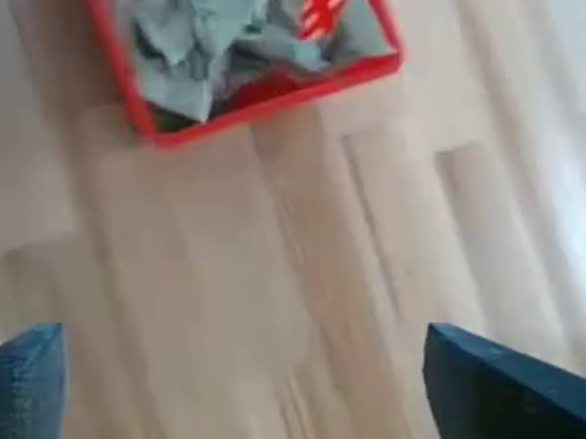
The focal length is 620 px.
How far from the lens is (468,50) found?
341 millimetres

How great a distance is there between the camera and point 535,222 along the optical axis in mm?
344

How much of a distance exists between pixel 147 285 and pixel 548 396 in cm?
20.0

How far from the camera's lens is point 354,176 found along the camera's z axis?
305 millimetres

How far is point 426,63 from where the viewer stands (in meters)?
0.329

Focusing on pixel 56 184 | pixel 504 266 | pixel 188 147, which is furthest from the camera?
pixel 504 266

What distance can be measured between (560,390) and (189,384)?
19.9cm

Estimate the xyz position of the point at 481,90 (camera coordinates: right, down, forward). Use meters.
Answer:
(0.095, -0.066, 0.341)

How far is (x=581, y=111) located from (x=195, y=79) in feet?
0.773

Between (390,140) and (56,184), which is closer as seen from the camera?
(56,184)

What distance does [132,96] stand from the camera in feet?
0.697

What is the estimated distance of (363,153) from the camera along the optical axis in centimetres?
30.8

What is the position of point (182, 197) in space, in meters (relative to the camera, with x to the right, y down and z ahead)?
(-0.049, -0.010, 0.269)

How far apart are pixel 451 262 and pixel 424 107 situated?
78mm

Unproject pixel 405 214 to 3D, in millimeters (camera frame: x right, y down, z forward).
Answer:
(53, -2, 313)

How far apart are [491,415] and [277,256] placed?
197 millimetres

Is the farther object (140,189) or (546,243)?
(546,243)

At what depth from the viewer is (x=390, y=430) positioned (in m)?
0.296

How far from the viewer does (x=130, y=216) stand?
258mm

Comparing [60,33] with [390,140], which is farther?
[390,140]

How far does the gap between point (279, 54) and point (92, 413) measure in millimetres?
164

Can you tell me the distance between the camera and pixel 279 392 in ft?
0.906

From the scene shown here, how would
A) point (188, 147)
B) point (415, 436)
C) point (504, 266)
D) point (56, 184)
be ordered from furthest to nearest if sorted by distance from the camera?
point (504, 266) > point (415, 436) > point (188, 147) > point (56, 184)
